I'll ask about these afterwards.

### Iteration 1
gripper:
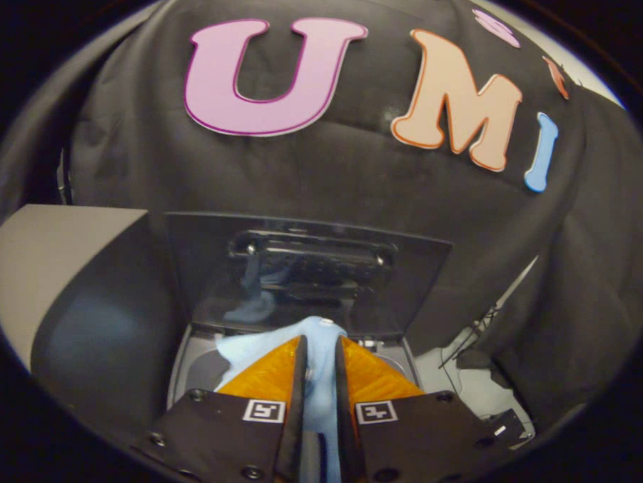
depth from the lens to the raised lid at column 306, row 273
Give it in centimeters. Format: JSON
{"result_cm": 25.2}
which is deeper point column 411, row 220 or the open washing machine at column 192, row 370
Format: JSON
{"result": "point column 411, row 220"}
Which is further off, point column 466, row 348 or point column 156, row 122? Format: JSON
{"result": "point column 466, row 348"}
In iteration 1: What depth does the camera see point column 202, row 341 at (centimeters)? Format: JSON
{"result_cm": 29.2}
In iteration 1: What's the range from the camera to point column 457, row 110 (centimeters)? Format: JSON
{"result_cm": 29.6}

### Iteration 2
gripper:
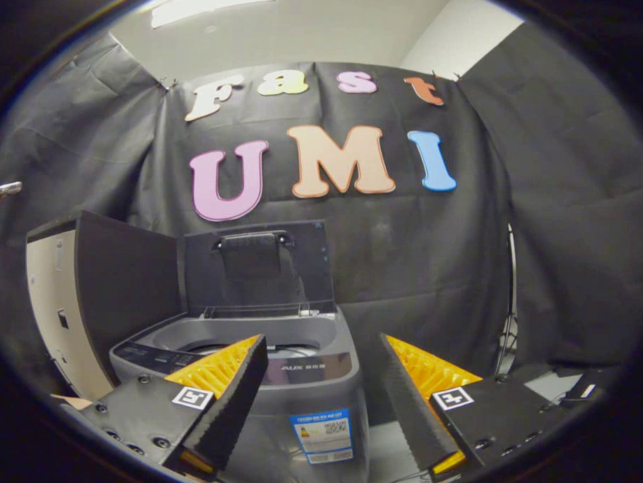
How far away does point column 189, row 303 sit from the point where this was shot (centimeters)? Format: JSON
{"result_cm": 45.6}
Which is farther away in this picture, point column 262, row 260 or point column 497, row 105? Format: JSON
{"result": "point column 497, row 105"}
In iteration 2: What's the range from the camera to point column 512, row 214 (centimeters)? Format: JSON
{"result_cm": 70.9}

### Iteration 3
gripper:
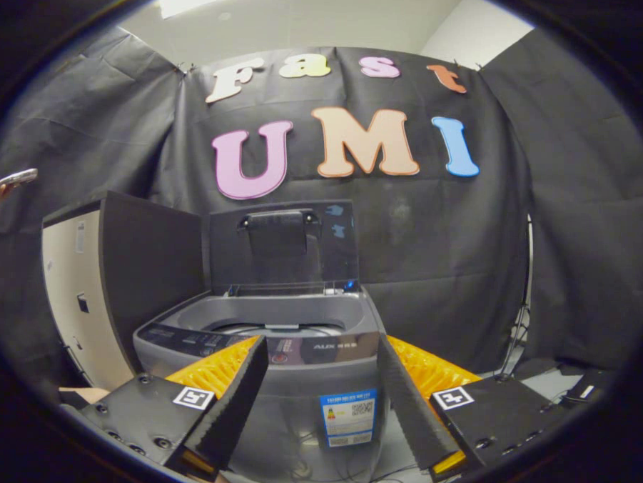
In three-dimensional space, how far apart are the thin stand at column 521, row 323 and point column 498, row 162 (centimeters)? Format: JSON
{"result_cm": 76.7}
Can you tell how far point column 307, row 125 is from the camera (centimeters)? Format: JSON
{"result_cm": 67.9}
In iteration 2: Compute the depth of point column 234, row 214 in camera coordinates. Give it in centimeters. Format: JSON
{"result_cm": 68.6}
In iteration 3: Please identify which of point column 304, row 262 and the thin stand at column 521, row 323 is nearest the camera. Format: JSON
{"result": "point column 304, row 262"}
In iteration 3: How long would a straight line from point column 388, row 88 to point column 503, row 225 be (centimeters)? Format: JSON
{"result_cm": 72.9}
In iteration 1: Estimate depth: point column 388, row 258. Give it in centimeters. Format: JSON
{"result_cm": 26.2}
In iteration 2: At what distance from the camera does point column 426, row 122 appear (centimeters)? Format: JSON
{"result_cm": 75.5}
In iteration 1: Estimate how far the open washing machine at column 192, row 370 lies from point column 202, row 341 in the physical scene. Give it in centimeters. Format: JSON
{"result_cm": 5.9}
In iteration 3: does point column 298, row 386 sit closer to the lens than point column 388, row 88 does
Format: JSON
{"result": true}
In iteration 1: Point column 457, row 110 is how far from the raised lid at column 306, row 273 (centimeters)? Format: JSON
{"result_cm": 40.1}
